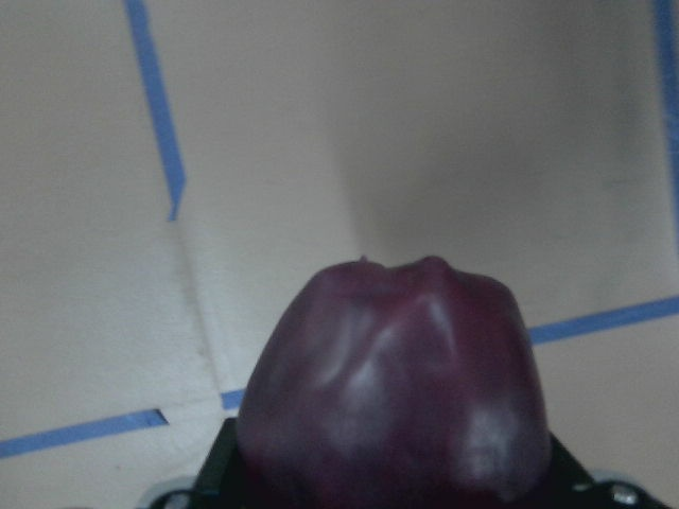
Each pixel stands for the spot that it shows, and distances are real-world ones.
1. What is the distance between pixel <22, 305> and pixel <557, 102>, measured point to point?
28.6 cm
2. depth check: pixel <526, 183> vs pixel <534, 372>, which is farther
pixel <526, 183>
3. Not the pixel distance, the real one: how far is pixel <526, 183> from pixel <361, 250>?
8.7 cm
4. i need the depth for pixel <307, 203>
24.4 cm
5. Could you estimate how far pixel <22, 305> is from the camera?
25.4 cm
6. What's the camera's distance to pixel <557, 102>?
23.5 cm
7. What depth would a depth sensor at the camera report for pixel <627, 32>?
23.0 cm
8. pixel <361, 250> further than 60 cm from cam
nope
